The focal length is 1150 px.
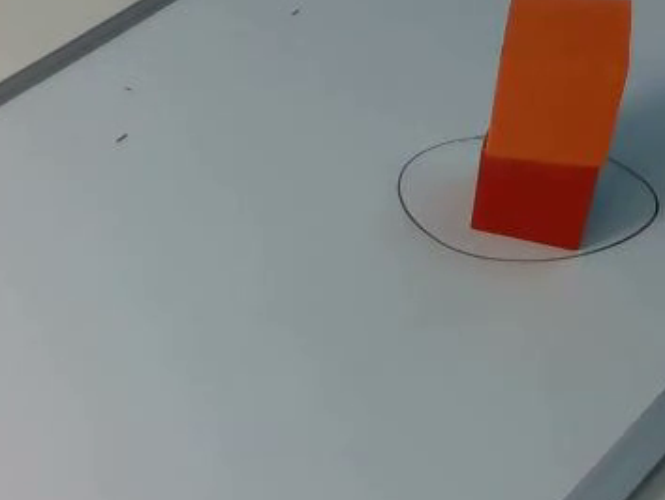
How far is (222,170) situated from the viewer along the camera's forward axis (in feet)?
1.901

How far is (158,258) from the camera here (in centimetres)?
53.7

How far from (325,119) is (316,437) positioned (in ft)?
0.663

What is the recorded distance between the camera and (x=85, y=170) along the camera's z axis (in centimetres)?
58.5

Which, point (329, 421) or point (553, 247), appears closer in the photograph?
point (329, 421)

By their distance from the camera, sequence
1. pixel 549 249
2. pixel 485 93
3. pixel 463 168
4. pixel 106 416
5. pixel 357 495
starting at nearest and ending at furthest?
1. pixel 357 495
2. pixel 106 416
3. pixel 549 249
4. pixel 463 168
5. pixel 485 93

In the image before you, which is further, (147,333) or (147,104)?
(147,104)

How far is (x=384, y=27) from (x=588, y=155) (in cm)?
20.5

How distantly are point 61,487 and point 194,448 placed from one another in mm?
54

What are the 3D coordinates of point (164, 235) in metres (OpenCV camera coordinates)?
(-0.080, -0.007, 0.549)

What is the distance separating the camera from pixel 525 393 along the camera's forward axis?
0.475 m

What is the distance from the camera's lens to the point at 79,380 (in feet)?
1.602

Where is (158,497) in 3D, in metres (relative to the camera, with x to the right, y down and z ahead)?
(-0.068, 0.097, 0.446)

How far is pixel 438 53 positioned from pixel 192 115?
0.140 metres

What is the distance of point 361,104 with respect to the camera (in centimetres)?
61.2

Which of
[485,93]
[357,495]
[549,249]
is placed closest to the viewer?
[357,495]

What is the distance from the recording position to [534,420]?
1.529 feet

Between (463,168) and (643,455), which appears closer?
(643,455)

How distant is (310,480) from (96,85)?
0.285 meters

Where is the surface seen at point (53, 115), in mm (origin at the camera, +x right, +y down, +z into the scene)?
(-148, -71, 618)

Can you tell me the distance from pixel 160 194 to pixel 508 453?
0.724 ft

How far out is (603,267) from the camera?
1.717ft

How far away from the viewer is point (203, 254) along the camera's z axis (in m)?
0.538
